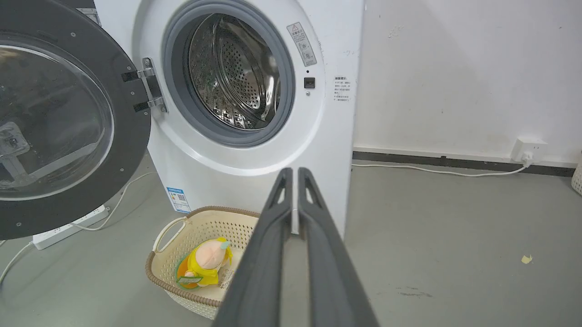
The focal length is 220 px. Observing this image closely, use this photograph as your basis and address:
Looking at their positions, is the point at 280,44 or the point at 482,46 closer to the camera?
the point at 280,44

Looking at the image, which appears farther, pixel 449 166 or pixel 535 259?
pixel 449 166

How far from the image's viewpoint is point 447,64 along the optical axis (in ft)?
2.63

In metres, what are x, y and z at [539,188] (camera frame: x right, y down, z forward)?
(0.967, 0.107, 0.819)

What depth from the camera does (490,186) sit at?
856 millimetres

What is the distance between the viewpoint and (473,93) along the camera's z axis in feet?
2.70

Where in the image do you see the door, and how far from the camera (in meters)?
(59,118), 0.407 meters

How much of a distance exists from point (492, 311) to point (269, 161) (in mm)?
635

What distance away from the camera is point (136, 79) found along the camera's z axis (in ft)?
1.75

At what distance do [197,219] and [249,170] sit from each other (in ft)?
0.67

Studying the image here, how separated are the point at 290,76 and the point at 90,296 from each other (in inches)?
31.06

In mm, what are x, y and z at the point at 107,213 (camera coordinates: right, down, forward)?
(-732, 211, 876)

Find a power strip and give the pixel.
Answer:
(68, 229)

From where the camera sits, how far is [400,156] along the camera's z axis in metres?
1.03

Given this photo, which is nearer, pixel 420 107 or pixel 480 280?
pixel 480 280

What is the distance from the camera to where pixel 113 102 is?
19.21 inches

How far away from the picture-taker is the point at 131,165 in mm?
558

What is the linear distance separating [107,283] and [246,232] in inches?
16.79

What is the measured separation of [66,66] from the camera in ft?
1.23
